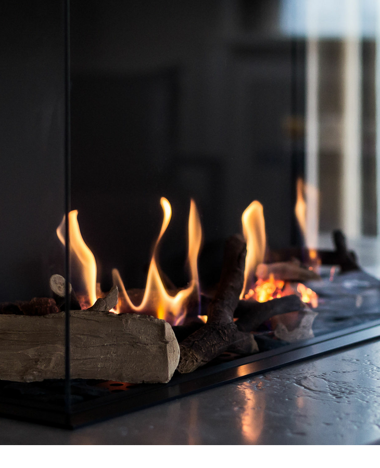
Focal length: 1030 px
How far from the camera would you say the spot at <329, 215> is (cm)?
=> Approx. 215.9 cm
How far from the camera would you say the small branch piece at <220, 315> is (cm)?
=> Approx. 163.6 cm
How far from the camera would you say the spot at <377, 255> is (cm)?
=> Approx. 222.8 cm
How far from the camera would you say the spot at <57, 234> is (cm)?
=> Approx. 163.9 cm
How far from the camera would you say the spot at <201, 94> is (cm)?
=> Approx. 182.9 cm
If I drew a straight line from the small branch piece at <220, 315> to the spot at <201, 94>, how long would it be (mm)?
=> Approx. 423 mm
